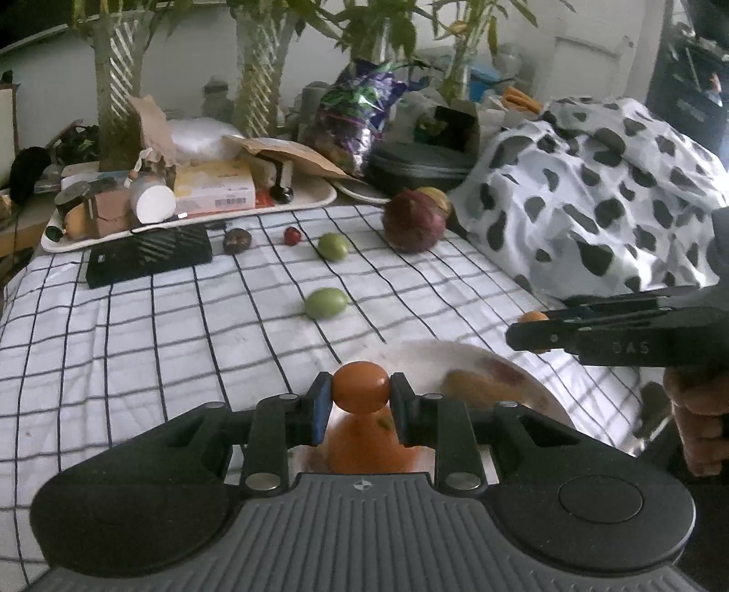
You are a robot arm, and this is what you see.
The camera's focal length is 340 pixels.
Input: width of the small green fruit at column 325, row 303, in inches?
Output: 1.0 in
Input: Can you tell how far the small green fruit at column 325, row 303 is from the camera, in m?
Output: 0.288 m
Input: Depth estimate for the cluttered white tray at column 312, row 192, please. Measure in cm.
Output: 48.0 cm
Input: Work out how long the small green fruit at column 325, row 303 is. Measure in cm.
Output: 3.9 cm
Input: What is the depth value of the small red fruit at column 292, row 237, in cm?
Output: 37.6 cm
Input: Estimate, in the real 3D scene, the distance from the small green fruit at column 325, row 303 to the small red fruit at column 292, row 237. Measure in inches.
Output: 4.9 in
